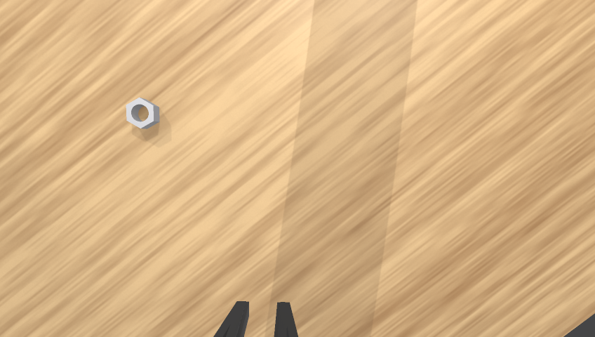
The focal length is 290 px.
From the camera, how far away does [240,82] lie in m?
0.184

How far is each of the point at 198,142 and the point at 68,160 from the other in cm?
8.3

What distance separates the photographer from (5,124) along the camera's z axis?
18.0cm

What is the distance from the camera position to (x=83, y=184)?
0.609ft

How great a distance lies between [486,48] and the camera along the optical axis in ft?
0.616

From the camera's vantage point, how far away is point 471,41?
187mm

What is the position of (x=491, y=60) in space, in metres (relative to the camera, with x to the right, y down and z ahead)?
(0.126, -0.070, 0.189)

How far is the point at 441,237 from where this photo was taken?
0.199 metres

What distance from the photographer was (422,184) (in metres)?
0.195

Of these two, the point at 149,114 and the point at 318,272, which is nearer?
the point at 149,114

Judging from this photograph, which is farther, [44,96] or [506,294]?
[506,294]

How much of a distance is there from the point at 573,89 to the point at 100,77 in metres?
0.305

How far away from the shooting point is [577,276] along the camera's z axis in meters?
0.206

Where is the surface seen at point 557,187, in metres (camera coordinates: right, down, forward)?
(0.178, 0.013, 0.199)

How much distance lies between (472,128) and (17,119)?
0.951 ft

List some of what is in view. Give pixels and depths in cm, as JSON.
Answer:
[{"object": "nut", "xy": [135, 109], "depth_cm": 17.8}]

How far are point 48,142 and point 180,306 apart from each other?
0.443 feet
